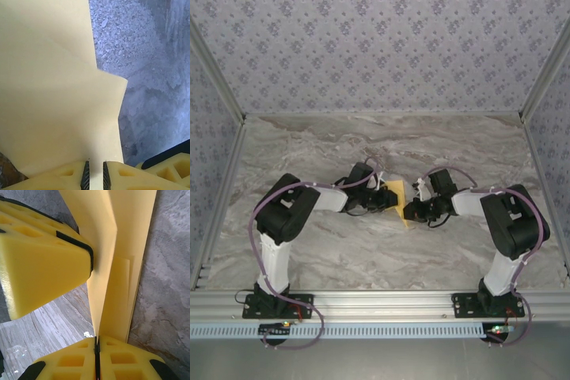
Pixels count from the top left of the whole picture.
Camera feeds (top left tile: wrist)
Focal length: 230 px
<question>quick check: the paper sheet at (x=32, y=82) left or right of the tool tip</question>
<answer>Left</answer>
<question>Range to the paper sheet at (x=32, y=82)? (Unit: mm) A rough figure will do.</question>
<answer>66 mm</answer>
<question>wrist cam: the paper sheet at (x=32, y=82) above or below the jaws' center line, how far
(Unit: mm) A rough figure will do.</question>
<answer>45 mm up</answer>
